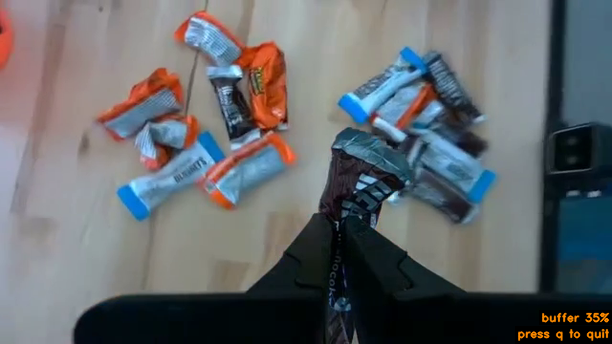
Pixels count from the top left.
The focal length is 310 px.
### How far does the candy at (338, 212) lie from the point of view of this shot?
10.5 cm

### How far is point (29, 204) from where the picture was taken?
26.5 cm

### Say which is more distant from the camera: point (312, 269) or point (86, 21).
Point (86, 21)

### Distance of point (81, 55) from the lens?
28.2 cm

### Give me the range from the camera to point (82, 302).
26.2 cm

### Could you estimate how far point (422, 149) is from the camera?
29.3 cm

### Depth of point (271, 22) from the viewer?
30.4 cm

